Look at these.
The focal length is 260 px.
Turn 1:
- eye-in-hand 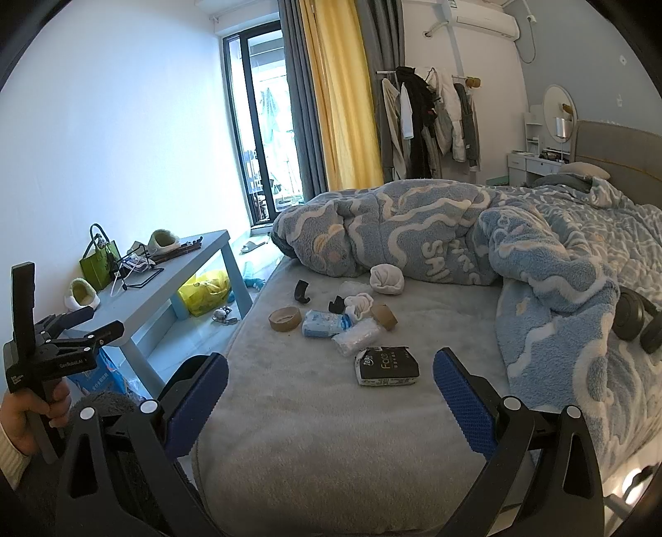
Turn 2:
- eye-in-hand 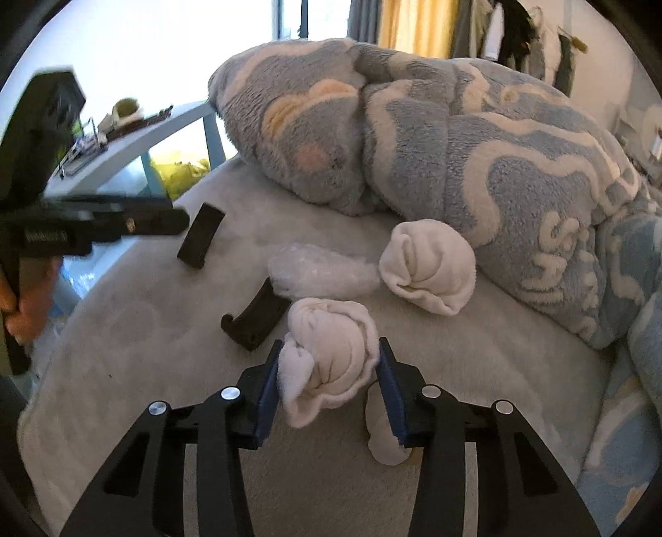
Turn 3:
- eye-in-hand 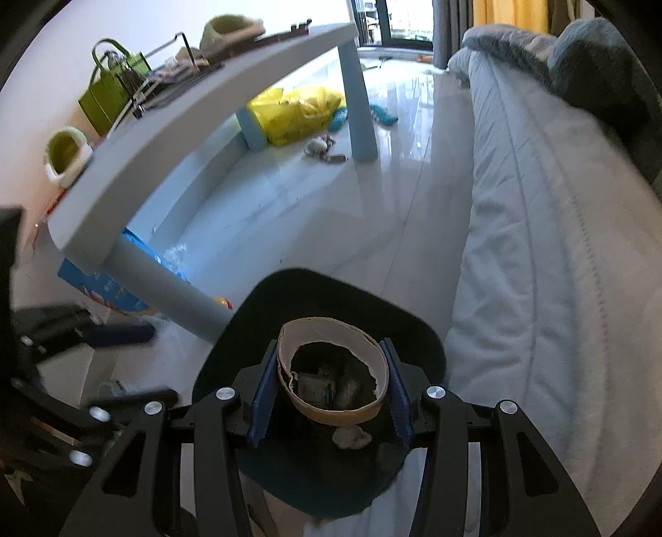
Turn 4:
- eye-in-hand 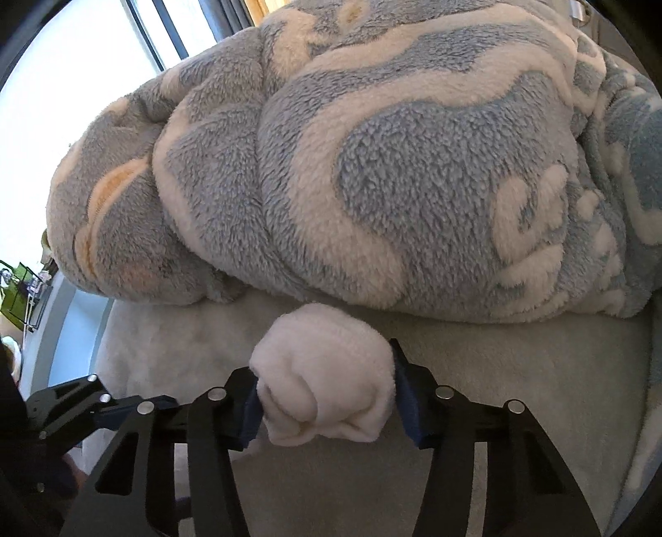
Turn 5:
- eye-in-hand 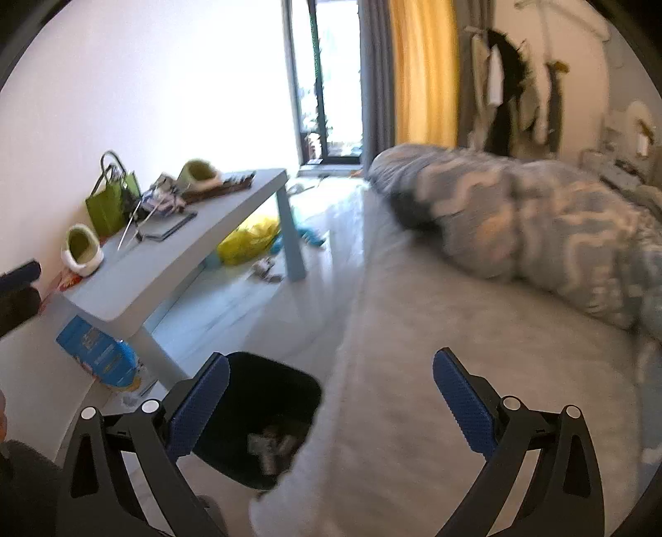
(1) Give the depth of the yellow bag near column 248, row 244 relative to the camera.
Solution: Estimated at 114.8 cm.
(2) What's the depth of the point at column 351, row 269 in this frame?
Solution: Its depth is about 108.3 cm.
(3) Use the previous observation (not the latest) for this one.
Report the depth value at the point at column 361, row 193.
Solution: Its depth is about 7.6 cm.
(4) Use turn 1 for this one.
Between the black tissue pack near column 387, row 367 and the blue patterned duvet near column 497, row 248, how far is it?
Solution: About 27.5 cm.
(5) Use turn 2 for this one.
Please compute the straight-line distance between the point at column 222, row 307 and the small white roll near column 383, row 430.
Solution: Approximately 11.7 cm.
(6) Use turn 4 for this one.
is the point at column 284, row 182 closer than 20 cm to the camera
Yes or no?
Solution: yes
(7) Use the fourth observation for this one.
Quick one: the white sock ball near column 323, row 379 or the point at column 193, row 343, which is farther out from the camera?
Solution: Probably the point at column 193, row 343.
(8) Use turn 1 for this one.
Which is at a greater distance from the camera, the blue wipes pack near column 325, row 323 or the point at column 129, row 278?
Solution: The point at column 129, row 278 is the more distant one.
